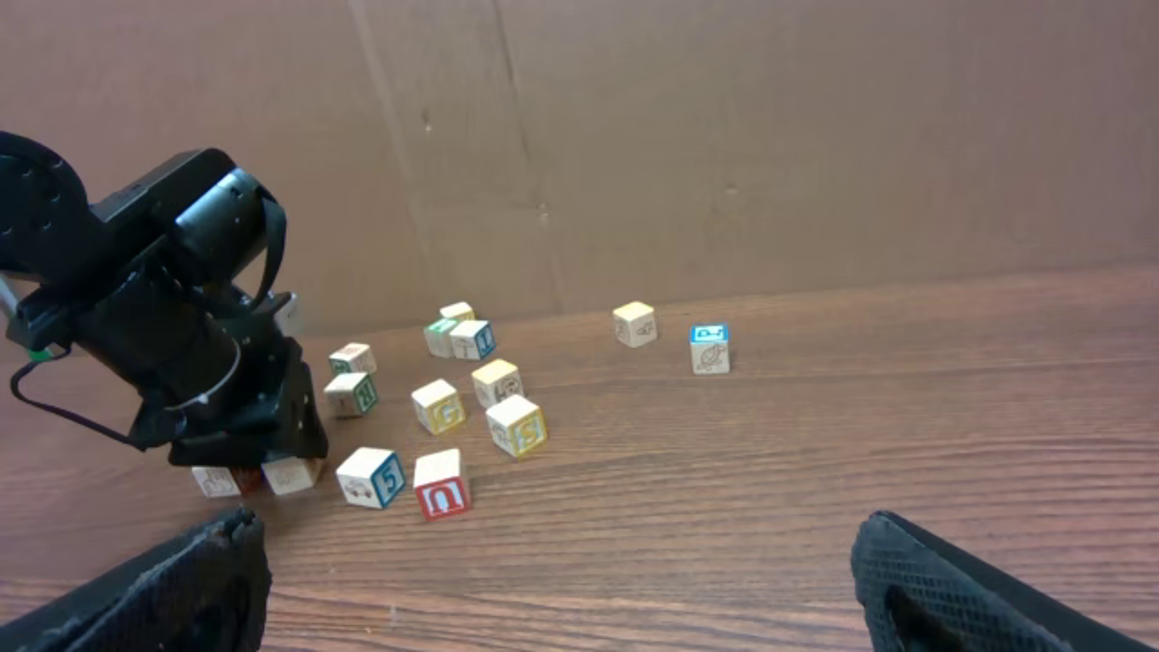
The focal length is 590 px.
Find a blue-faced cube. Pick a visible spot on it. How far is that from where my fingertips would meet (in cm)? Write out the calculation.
Where the fingertips would meet: at (572, 539), depth ≈ 9.5 cm
Blue-faced cube: at (710, 334), depth ≈ 48.3 cm
Forward = object depth − fingertip depth = 48.3 − 9.5 = 38.8 cm
Right of the fingertips ≈ 11.2 cm
Down from the fingertips ≈ -2.6 cm
Straight-line distance = √(forward² + right² + down²) = √(38.8² + 11.2² + (-2.6)²) = 40.5 cm
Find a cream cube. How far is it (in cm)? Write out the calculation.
Position in the image: (517, 424)
Opposite edges: (503, 400), (530, 449)
Apparent size = √((530 − 503)² + (449 − 400)²) = 56 px
Physical size ≈ 4.1 cm
Depth = focal length × physical size / apparent size = 590 × 4.1 / 56 = 43.2 cm
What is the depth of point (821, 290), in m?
0.59
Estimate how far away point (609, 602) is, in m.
0.30
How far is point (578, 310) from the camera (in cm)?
65.9
